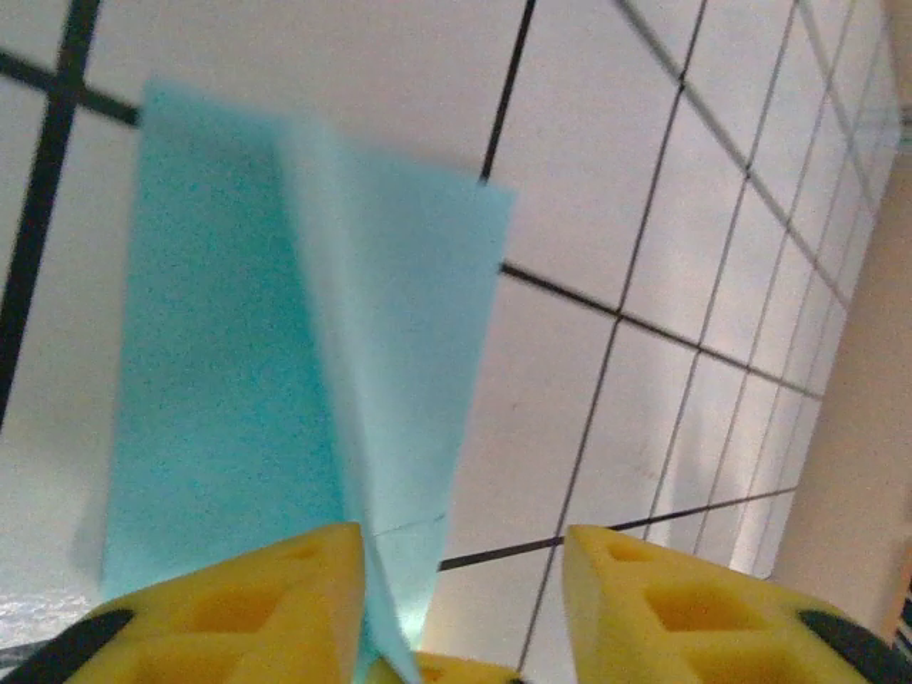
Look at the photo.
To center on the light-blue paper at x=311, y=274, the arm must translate left.
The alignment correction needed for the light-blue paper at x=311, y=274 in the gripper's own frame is 3.4 centimeters to the left and 2.9 centimeters up.
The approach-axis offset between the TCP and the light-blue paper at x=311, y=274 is 5.4 centimeters.
